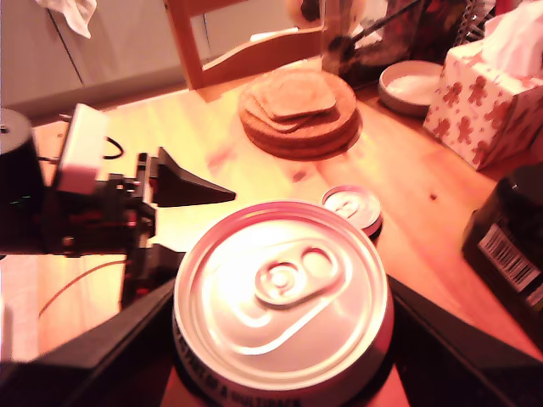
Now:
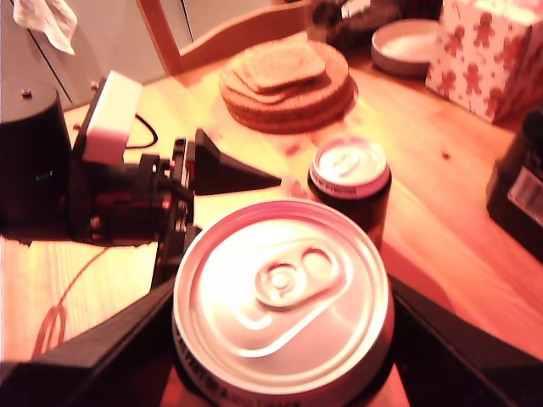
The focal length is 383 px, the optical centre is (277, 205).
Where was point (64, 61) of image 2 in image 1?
[79, 43]
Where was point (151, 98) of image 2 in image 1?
[173, 109]
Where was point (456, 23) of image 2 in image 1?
[455, 79]
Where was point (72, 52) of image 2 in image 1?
[88, 36]
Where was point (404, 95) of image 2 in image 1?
[403, 133]
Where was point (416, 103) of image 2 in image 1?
[413, 142]
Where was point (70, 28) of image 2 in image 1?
[89, 12]
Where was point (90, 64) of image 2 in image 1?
[104, 47]
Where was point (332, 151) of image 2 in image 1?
[337, 195]
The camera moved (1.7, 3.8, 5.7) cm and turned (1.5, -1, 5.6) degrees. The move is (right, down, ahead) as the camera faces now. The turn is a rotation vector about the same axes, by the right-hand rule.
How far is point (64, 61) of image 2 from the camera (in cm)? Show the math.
In image 1: (79, 43)
Lens distortion: small
With the camera's turn undone = (79, 43) rotated by (-1.5, 1, -5.6) degrees = (75, 75)
Parallax in y = 75 - 61 = 14 px
Pixels from centre = 75 - 205 = -130 px
Depth = (focal length * move down - pixels from centre * move ahead) / parallax = (383 * 3.8 - (-130) * 5.7) / 14 = (1455.4 - (-741)) / 14 = 2196.4 / 14 = 156.9 cm
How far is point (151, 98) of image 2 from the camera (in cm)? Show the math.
In image 1: (173, 109)
Lens distortion: small
With the camera's turn undone = (173, 109) rotated by (-1.5, 1, -5.6) degrees = (172, 130)
Parallax in y = 130 - 98 = 32 px
Pixels from centre = 130 - 205 = -75 px
Depth = (focal length * move down - pixels from centre * move ahead) / parallax = (383 * 3.8 - (-75) * 5.7) / 32 = (1455.4 - (-427.5)) / 32 = 1882.9 / 32 = 58.8 cm
